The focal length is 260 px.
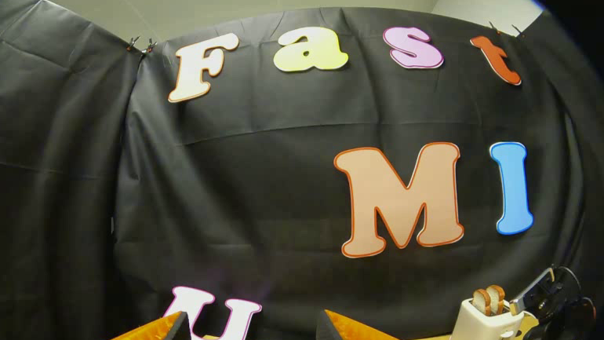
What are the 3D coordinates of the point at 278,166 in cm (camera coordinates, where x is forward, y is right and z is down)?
(67.8, -6.4, -1.2)

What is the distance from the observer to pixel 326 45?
74.4 cm

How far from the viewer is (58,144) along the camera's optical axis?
0.48 m

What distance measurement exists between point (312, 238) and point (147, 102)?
30.62 inches

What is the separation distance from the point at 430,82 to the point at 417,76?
45 mm

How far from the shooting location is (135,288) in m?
0.61

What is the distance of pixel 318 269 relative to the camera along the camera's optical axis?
0.62 metres

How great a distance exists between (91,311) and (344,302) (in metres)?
0.79

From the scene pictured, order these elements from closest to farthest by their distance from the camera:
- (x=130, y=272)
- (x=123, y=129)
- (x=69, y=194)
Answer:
1. (x=69, y=194)
2. (x=130, y=272)
3. (x=123, y=129)

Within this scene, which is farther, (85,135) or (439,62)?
(439,62)

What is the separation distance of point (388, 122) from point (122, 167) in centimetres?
86.6

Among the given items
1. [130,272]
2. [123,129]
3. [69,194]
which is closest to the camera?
[69,194]

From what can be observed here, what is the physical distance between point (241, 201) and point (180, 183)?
214 mm

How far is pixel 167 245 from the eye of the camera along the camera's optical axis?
2.232ft

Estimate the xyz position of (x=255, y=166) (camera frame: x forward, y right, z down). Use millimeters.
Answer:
(689, -129, -13)

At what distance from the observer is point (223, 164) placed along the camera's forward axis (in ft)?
2.30

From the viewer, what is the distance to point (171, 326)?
0.323 ft

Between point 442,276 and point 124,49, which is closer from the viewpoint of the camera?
point 442,276

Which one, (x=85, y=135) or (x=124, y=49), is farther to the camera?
(x=124, y=49)

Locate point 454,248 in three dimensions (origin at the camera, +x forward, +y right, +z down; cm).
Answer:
(58.9, 44.7, 22.7)

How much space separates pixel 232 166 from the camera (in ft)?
2.29

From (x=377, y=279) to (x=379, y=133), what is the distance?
442mm

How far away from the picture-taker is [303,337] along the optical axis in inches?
24.22
